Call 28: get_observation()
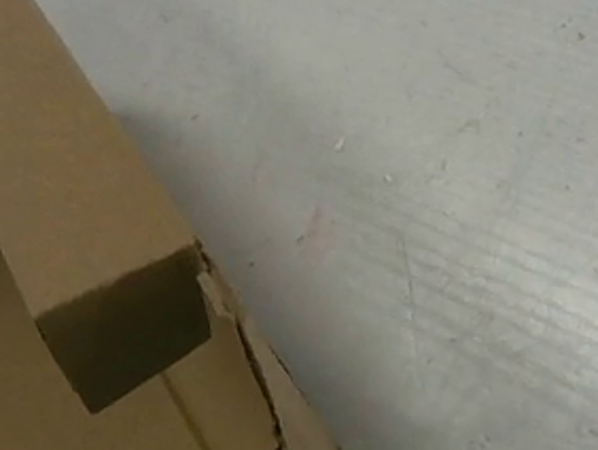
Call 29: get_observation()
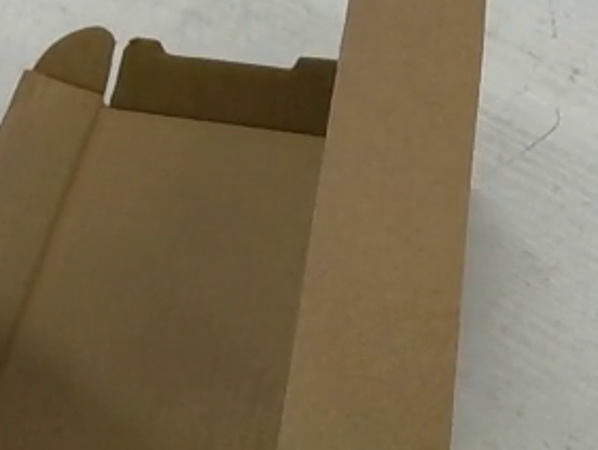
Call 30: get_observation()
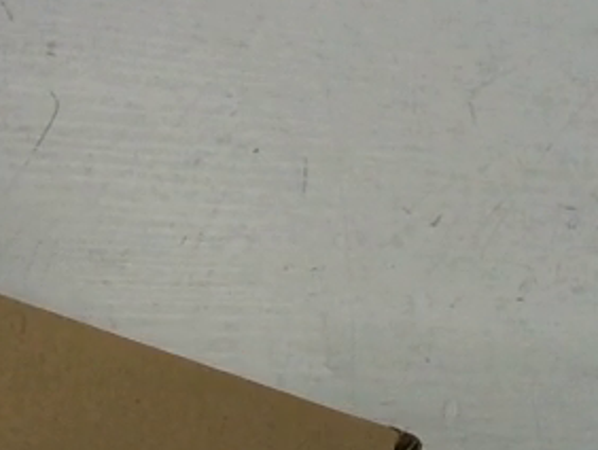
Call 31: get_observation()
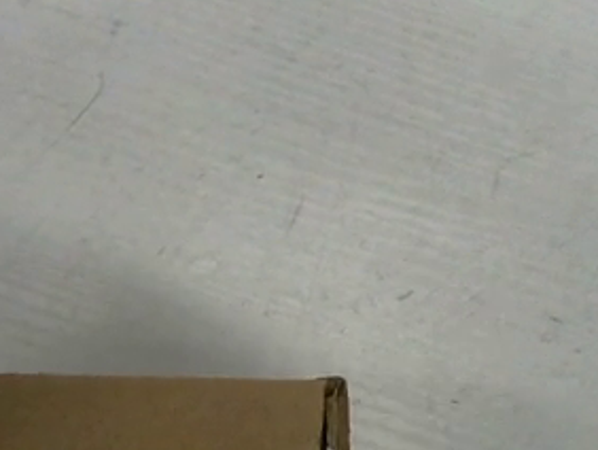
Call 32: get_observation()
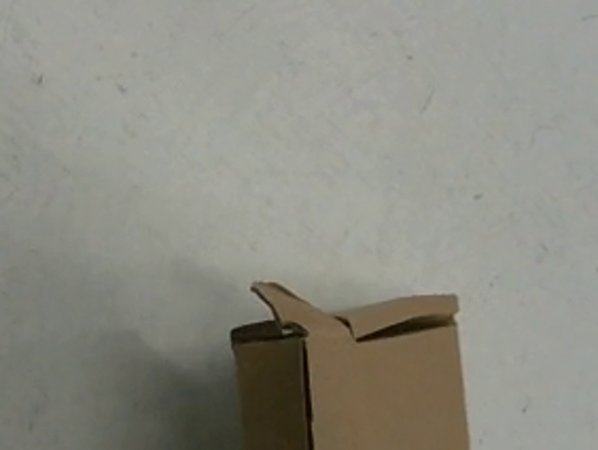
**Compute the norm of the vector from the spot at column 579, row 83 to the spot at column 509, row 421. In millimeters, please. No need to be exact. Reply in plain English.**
I get 133 mm.

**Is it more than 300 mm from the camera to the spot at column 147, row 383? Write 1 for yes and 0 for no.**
0

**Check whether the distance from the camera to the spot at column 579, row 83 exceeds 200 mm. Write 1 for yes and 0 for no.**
1

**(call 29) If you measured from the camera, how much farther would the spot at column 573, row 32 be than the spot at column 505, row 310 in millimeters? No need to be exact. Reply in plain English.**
Something like 45 mm.

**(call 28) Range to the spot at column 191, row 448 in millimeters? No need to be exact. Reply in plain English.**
190 mm from the camera.

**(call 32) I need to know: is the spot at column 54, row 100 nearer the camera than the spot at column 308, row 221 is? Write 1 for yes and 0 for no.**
1

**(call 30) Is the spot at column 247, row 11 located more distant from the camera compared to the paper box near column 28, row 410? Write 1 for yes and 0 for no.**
1

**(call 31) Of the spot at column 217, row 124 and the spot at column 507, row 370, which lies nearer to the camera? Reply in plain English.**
the spot at column 507, row 370

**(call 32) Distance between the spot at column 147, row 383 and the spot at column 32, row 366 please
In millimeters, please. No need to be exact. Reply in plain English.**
My estimate is 27 mm.

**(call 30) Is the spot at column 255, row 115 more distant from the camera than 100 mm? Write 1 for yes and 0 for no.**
1

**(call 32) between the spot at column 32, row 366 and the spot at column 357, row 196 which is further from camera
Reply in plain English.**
That would be the spot at column 357, row 196.

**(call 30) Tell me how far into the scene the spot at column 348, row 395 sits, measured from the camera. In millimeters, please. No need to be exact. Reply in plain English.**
It's 184 mm away.

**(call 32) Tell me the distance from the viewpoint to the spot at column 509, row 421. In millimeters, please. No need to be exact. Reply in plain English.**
Somewhere near 262 mm.

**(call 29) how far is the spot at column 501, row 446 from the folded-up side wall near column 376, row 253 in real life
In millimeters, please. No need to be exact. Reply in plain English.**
Roughly 100 mm.

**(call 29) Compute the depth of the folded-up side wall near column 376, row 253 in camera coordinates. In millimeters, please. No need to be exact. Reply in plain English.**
Approximately 123 mm.

